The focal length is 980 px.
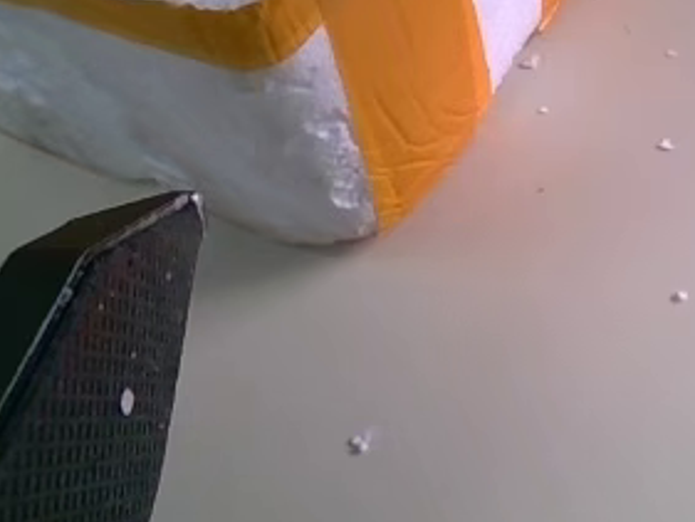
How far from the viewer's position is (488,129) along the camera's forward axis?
0.895ft

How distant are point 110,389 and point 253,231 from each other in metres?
0.194

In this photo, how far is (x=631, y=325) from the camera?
0.744 ft

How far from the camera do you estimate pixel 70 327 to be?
0.072 metres

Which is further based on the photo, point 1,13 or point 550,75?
point 550,75

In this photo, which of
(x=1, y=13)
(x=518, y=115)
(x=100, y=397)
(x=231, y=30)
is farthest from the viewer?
(x=518, y=115)

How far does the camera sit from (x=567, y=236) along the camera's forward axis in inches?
9.69

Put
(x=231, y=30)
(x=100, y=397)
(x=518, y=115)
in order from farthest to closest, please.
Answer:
(x=518, y=115) > (x=231, y=30) > (x=100, y=397)

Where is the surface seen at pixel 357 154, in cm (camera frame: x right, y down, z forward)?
(0.3, -2.5, 22.4)

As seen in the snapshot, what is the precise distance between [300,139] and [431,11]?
0.149 feet

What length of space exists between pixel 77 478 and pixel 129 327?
0.015 metres

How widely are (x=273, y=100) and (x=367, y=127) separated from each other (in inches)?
1.22

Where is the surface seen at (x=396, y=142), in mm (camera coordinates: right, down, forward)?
(12, -29, 236)

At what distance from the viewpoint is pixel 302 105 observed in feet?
0.660

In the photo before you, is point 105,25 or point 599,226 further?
point 599,226

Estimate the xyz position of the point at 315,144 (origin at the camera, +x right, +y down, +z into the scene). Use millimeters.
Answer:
(-7, -26, 214)

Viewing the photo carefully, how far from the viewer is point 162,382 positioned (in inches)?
3.62

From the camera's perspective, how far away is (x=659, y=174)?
9.80 inches

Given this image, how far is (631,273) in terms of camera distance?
0.235 meters

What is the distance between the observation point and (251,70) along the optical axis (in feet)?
0.619

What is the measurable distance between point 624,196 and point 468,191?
0.041 metres

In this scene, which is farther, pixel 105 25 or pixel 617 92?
pixel 617 92

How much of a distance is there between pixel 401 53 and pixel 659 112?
0.084 m
